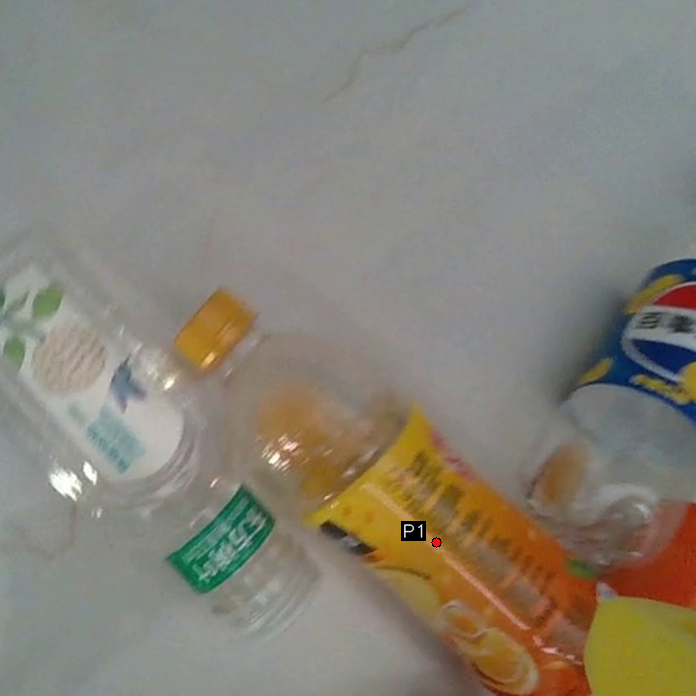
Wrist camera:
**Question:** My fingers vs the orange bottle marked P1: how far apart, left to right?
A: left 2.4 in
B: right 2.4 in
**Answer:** B: right 2.4 in

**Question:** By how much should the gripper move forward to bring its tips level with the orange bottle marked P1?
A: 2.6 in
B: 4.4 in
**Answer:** B: 4.4 in

